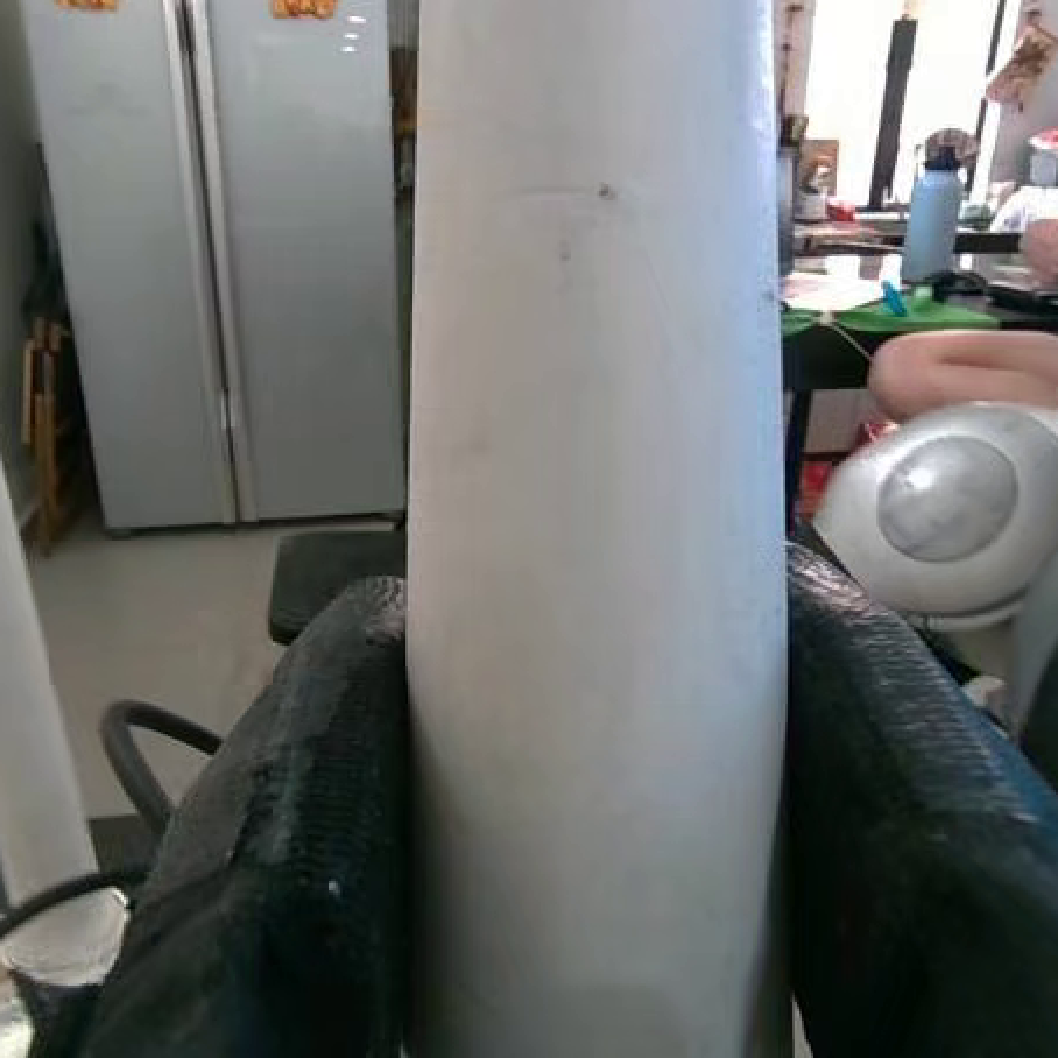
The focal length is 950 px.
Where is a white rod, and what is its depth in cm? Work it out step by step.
Location: (597, 581)
Edges: (413, 498), (781, 498)
Apparent size = 781 - 413 = 368 px
True size ≈ 2.8 cm
Depth = focal length * true size / apparent size = 950 * 2.8 / 368 = 7.2 cm
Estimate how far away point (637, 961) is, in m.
0.066
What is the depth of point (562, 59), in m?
0.067
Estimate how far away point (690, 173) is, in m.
0.067
